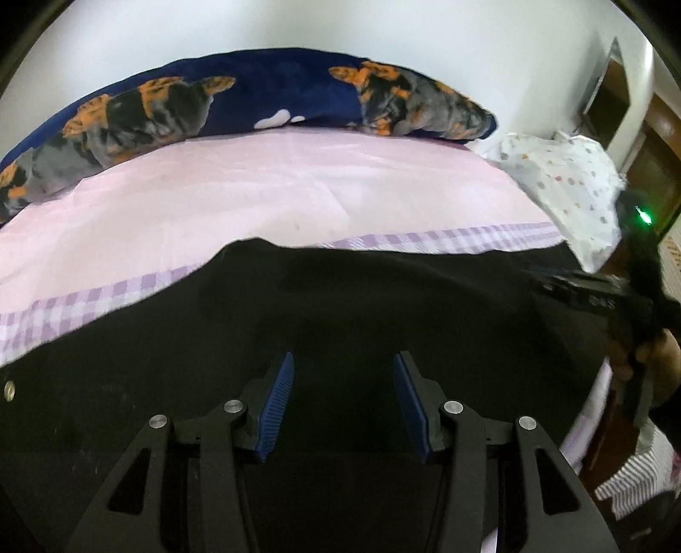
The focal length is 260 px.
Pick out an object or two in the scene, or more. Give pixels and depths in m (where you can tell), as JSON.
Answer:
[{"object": "black denim pants", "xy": [362, 306], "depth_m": 0.151}, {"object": "lilac checked band", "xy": [161, 283]}, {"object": "metal waist button", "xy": [9, 390]}]

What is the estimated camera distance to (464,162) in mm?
443

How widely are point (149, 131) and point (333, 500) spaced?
38.6 centimetres

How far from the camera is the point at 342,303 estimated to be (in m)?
0.150

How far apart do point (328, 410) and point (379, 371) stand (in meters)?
0.033

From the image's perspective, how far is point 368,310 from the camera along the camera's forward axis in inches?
5.94

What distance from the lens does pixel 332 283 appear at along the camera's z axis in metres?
0.158

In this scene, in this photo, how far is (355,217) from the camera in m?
0.240

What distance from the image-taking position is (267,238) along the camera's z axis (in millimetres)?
200

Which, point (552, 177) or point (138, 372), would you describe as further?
point (552, 177)

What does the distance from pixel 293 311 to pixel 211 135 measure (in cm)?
29.3

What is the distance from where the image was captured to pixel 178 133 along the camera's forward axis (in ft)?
0.785

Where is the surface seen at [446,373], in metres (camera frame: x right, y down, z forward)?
(0.059, 0.049, 0.136)

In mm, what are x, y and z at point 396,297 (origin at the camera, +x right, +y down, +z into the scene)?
(33, 5, 160)

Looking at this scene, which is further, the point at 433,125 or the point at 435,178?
the point at 433,125

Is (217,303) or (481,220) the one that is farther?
(481,220)

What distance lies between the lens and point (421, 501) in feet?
0.300
